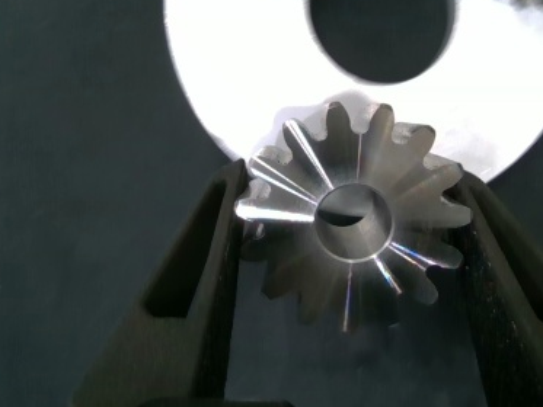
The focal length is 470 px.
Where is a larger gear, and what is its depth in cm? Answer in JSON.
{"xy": [338, 244], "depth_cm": 10.2}
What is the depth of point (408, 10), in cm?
16.3
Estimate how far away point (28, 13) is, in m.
0.158
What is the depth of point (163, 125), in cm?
16.4
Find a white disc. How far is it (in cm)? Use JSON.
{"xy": [261, 76], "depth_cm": 15.6}
